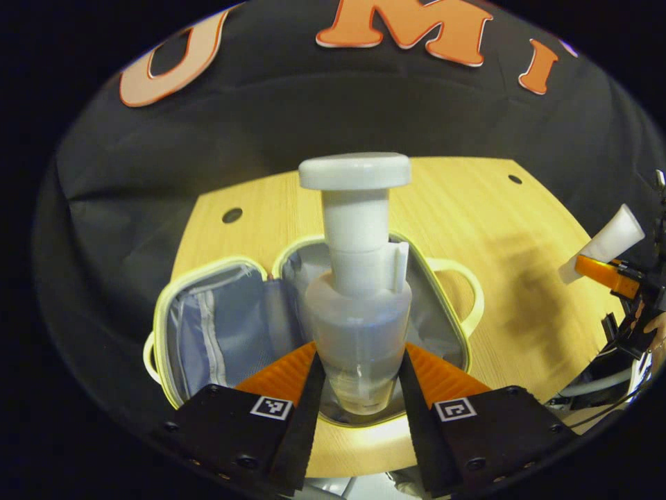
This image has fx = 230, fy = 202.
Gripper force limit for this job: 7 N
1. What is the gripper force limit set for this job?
The gripper force limit is 7 N.
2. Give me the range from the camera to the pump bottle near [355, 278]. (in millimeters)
82
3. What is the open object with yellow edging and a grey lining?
It is an open case or bag with a handle.
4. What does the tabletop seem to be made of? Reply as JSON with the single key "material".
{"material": "wood"}
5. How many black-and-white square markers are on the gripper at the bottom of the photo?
Two markers.
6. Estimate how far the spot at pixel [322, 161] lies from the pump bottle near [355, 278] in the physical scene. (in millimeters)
48
